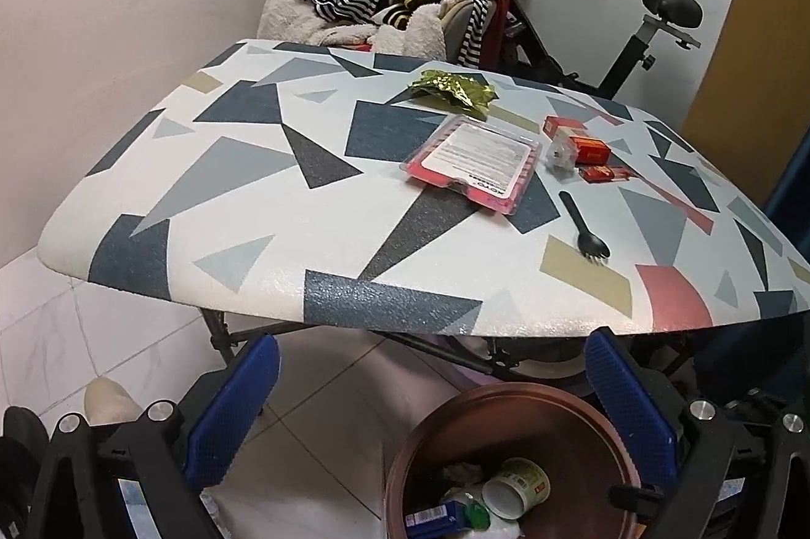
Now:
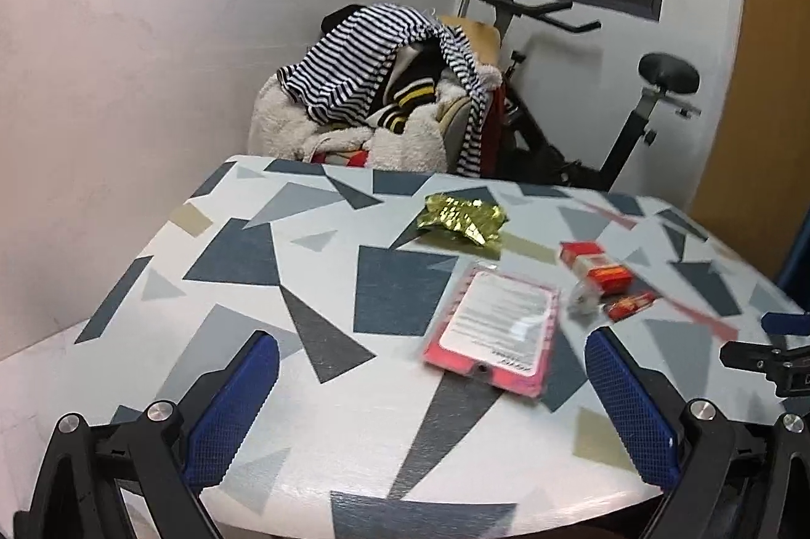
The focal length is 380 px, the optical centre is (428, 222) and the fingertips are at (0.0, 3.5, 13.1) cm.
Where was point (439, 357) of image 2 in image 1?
[420, 173]
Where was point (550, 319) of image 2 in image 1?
[527, 163]
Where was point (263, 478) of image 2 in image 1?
[244, 261]
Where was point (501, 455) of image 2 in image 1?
[470, 257]
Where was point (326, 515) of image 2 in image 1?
[299, 294]
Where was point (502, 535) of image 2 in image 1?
[466, 332]
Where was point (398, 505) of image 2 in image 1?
[368, 286]
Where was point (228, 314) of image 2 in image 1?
[232, 143]
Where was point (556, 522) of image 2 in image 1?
[520, 330]
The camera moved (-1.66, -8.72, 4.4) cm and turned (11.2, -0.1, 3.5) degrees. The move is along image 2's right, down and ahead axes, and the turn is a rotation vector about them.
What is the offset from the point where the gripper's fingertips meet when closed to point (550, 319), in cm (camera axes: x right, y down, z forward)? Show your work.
In image 1: (527, 163)
Lens distortion: too large to triangulate
Estimated depth ≈ 35.5 cm
Right of the camera ≈ 12.2 cm
Down from the camera ≈ 9.6 cm
Offset = (right, down, depth) - fingertips = (12.2, 9.6, 35.5) - (0.0, 3.5, 13.1) = (12.2, 6.1, 22.4) cm
Between the fingers? no
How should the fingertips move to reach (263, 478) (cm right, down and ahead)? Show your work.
In image 1: (244, 261)
Lens distortion: too large to triangulate
Estimated depth ≈ 19.0 cm
Right of the camera ≈ -10.8 cm
Down from the camera ≈ 16.8 cm
Offset = (right, down, depth) - fingertips = (-10.8, 16.8, 19.0) - (0.0, 3.5, 13.1) = (-10.8, 13.3, 5.9) cm
Between the fingers? no
